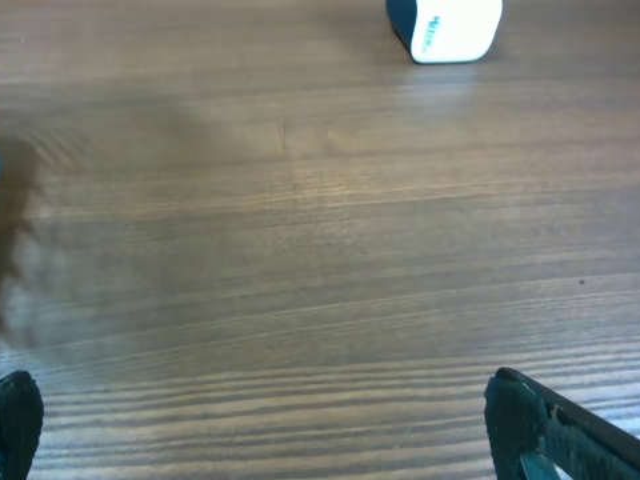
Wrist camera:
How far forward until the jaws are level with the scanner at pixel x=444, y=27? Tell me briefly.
About 15.8 inches, forward only.
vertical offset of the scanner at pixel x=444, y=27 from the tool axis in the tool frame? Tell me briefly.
It's 3.0 inches up.
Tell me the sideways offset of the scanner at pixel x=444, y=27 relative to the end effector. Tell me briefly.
Maybe 6.9 inches to the right.
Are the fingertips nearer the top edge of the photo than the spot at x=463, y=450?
Yes.
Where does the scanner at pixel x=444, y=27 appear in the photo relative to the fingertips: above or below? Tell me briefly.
The scanner at pixel x=444, y=27 appears above the fingertips in the photo.
